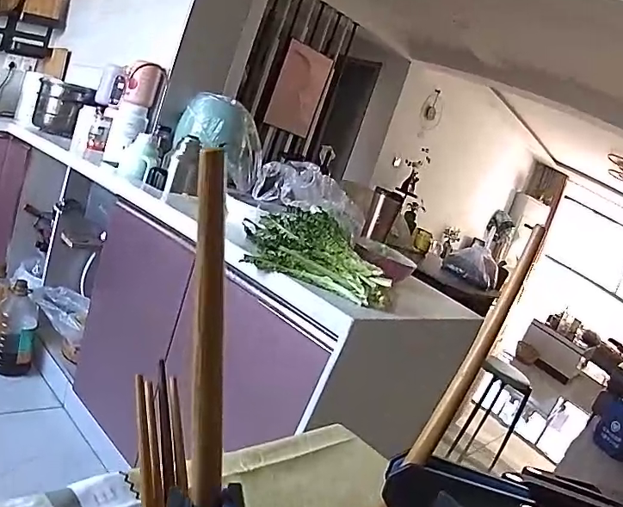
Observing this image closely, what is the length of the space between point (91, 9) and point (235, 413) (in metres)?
2.202

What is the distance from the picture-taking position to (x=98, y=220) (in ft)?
5.191

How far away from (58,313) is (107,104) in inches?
33.37

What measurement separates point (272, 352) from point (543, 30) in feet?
10.353

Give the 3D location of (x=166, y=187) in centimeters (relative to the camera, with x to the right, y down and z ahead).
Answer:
(-39.9, -19.4, 145.3)

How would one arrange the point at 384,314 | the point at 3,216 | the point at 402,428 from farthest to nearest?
the point at 3,216 → the point at 402,428 → the point at 384,314

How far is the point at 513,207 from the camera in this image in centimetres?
687.3

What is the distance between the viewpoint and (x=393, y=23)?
4279mm

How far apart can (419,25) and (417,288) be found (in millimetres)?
3524

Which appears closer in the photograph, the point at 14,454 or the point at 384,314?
the point at 384,314

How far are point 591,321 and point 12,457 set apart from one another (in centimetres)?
664.4

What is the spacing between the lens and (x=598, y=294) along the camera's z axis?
6246mm

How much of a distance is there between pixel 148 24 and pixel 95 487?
1979mm

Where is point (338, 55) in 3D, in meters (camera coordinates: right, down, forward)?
(0.281, -1.648, 4.202)

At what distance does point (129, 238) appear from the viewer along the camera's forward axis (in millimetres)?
1350

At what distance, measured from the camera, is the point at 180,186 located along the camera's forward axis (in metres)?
1.463

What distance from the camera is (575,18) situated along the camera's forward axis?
2.541 m

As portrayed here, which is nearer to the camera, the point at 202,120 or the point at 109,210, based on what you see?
the point at 109,210

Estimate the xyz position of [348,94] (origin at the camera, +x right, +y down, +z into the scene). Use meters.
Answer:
(0.364, -1.419, 4.581)

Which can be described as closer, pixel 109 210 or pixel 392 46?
pixel 109 210

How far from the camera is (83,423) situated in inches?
59.46

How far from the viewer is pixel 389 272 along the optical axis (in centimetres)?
122.2

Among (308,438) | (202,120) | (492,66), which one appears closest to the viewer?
(308,438)
